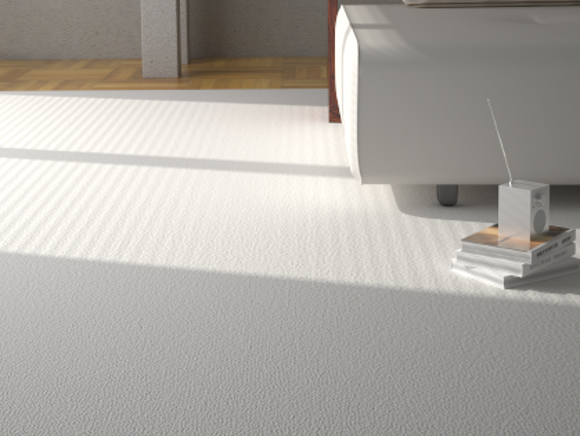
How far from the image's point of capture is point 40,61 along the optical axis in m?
7.59

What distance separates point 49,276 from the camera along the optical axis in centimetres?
317

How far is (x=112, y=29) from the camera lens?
7655mm

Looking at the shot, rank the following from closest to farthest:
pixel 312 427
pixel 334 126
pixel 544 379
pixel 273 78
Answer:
1. pixel 312 427
2. pixel 544 379
3. pixel 334 126
4. pixel 273 78

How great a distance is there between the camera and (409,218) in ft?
12.4

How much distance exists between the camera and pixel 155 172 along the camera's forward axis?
173 inches

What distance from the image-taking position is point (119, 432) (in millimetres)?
2257

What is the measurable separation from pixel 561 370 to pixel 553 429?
0.30m

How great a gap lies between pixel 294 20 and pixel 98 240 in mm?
4360

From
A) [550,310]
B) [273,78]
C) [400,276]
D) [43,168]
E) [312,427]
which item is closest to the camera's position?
[312,427]

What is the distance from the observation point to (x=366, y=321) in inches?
112

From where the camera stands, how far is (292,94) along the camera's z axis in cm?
615

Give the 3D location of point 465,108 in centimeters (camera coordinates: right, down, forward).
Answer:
(52, -33, 373)

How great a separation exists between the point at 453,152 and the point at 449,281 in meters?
0.72

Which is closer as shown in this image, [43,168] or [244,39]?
[43,168]

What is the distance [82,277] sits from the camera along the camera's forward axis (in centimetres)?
316

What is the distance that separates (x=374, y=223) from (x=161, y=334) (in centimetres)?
111

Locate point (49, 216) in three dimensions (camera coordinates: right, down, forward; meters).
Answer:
(-0.75, 0.00, 3.77)

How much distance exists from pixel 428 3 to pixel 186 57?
270 centimetres

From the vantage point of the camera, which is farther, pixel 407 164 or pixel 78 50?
pixel 78 50

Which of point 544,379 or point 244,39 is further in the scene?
point 244,39

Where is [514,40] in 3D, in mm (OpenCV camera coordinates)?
(676, -538, 3765)

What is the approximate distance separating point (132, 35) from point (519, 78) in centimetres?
435
